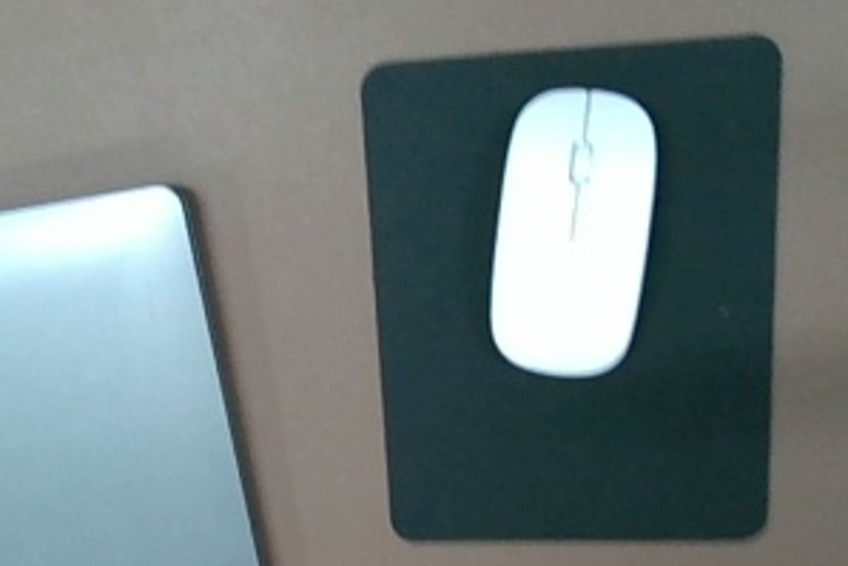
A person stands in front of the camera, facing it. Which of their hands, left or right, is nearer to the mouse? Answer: left
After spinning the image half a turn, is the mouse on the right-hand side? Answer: no
